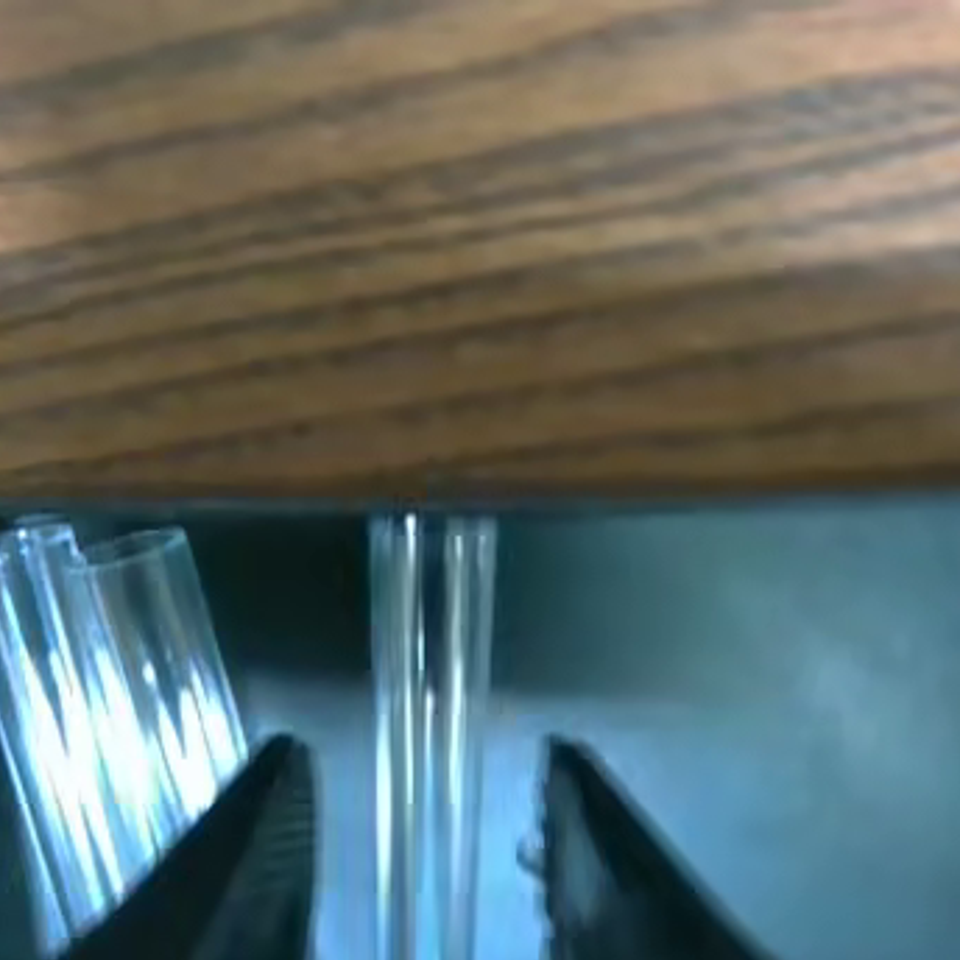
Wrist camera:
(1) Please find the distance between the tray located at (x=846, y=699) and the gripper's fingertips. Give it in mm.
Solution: The straight-line distance between the gripper tips and the tray located at (x=846, y=699) is 73 millimetres.
